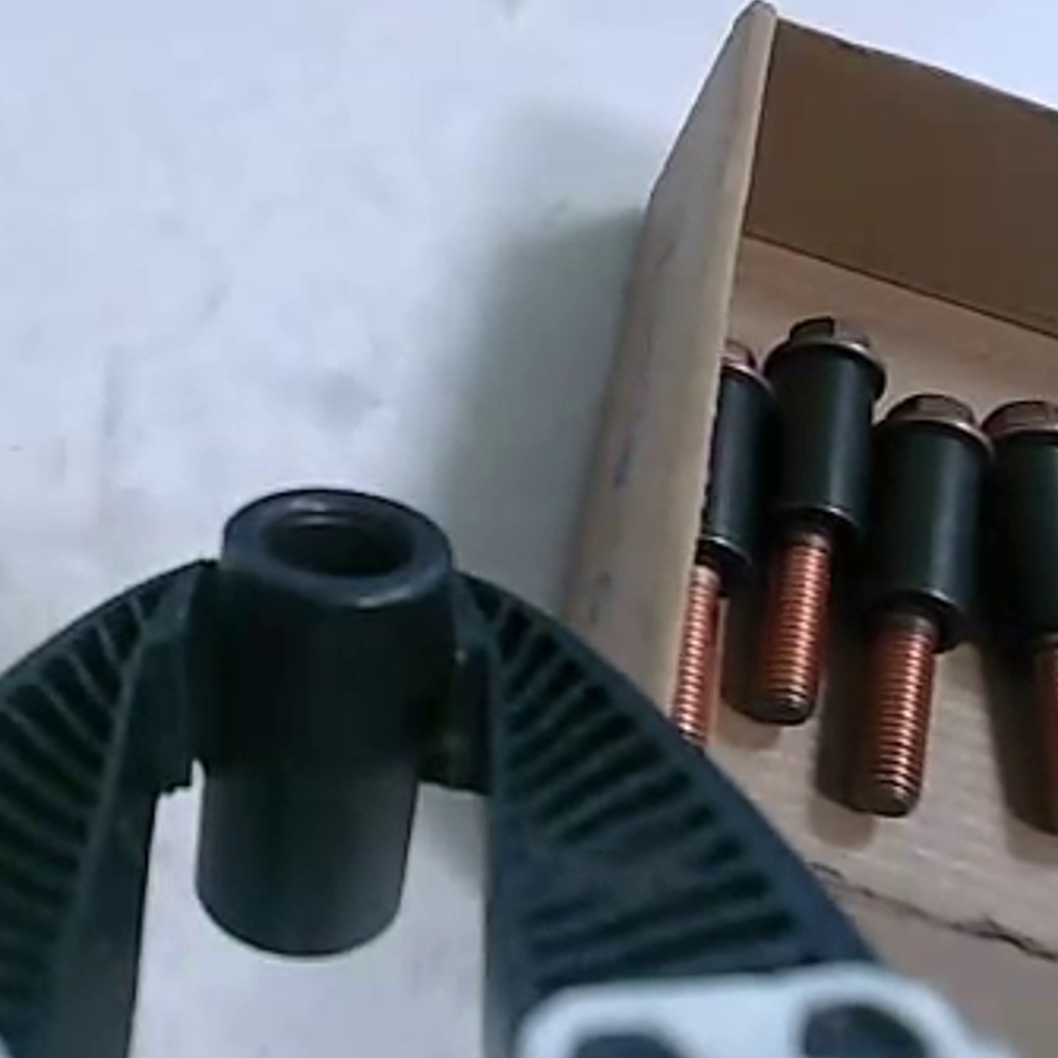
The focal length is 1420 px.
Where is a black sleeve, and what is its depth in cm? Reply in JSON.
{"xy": [317, 832], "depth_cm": 12.9}
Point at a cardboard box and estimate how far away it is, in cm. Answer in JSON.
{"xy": [1046, 206], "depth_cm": 26.5}
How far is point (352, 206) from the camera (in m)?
0.274
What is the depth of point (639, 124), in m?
0.307
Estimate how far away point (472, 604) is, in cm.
13.0
